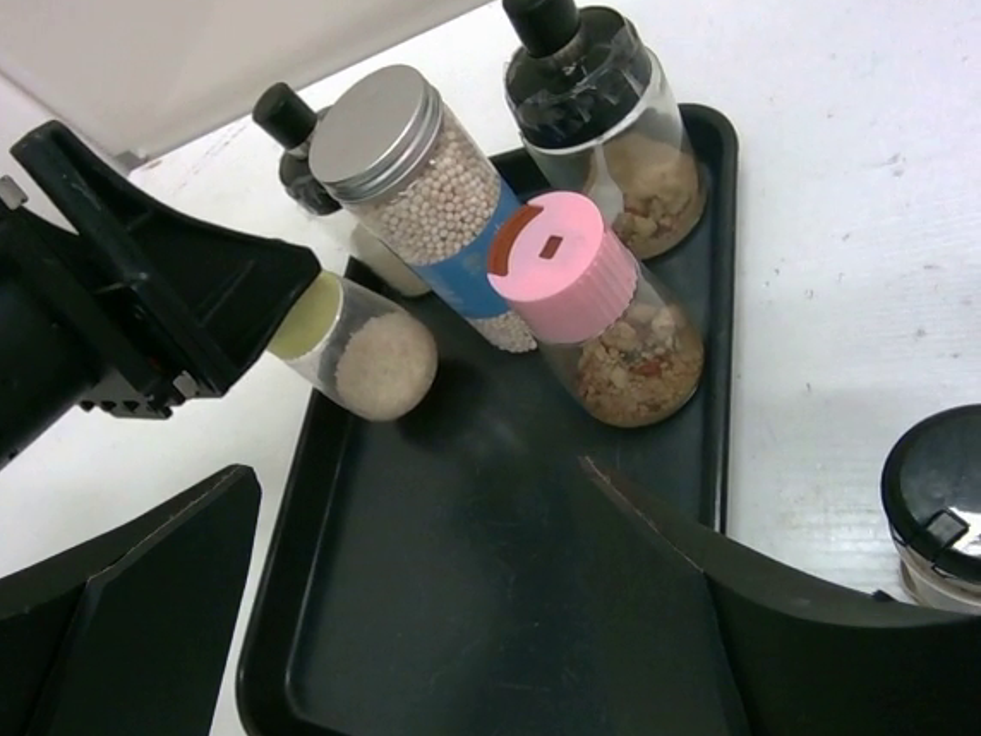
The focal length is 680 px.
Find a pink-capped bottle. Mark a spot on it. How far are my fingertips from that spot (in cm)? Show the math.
Where the fingertips would meet: pixel (412, 476), depth ≈ 14.9 cm
Pink-capped bottle: pixel (613, 331), depth ≈ 25.2 cm
Ahead = object depth − fingertip depth = 25.2 − 14.9 = 10.3 cm
Right of the fingertips ≈ 7.1 cm
Down from the fingertips ≈ -4.0 cm
Straight-line distance = √(ahead² + right² + down²) = √(10.3² + 7.1² + (-4.0)²) = 13.1 cm
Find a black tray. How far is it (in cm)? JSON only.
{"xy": [415, 661], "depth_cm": 32.4}
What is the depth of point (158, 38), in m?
0.666
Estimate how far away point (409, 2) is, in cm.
57.5
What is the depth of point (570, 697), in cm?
27.6
